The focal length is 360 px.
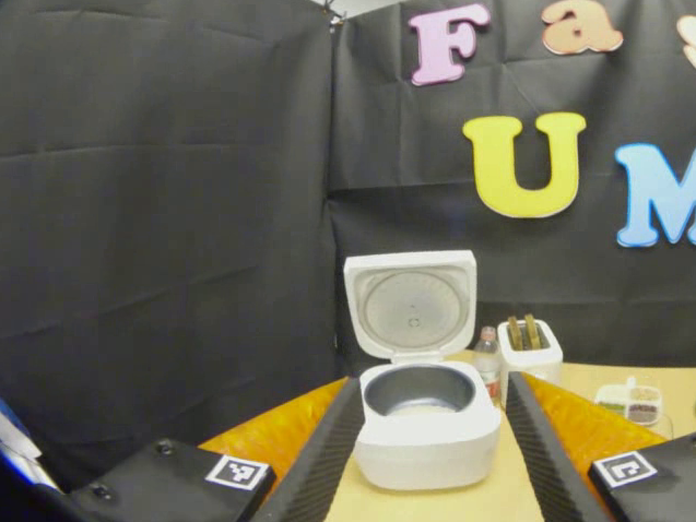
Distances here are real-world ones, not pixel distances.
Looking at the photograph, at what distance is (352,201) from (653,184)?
3.283ft

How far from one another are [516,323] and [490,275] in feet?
0.912

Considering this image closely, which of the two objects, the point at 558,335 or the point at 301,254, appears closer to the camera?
the point at 558,335

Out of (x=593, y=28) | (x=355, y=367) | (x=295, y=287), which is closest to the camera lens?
(x=593, y=28)

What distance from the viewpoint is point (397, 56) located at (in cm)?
109.3

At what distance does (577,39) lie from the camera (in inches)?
26.32

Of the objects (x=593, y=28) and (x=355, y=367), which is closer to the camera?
(x=593, y=28)

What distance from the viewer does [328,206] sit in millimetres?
1328

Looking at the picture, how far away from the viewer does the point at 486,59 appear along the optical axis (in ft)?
2.887

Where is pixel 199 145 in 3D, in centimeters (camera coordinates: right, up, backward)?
(-45.0, 35.5, -90.1)

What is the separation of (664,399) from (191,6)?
1821 millimetres

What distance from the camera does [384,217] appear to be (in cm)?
118.9

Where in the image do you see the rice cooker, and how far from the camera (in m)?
[426, 424], 0.505 m

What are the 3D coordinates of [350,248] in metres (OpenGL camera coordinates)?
(0.007, 0.052, -1.300)

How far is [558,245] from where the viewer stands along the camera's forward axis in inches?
33.49

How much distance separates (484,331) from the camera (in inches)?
28.62

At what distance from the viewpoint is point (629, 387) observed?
0.592m

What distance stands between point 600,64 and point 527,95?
0.864 ft
